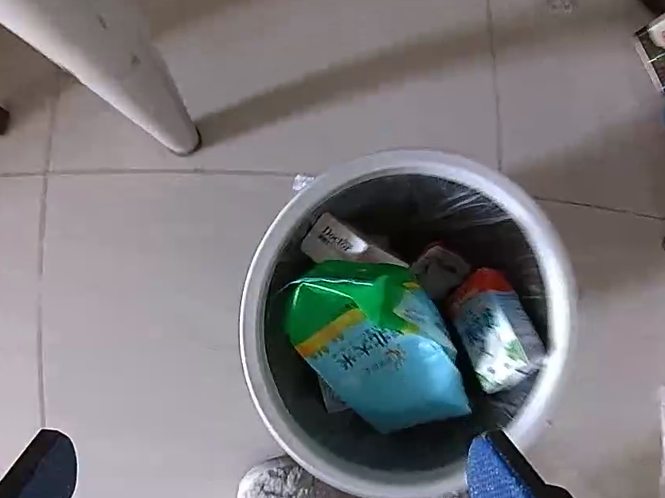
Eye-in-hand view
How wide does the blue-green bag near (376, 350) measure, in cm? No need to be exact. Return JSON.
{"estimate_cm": 10}
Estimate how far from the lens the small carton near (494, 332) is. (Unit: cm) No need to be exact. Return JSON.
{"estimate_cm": 34}
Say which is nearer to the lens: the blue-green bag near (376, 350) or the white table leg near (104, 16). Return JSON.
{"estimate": "white table leg"}
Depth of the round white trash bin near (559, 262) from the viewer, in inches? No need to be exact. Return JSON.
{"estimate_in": 12}
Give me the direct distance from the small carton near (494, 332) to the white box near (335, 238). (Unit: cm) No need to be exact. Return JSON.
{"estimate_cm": 14}
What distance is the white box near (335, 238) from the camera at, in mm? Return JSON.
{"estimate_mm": 341}
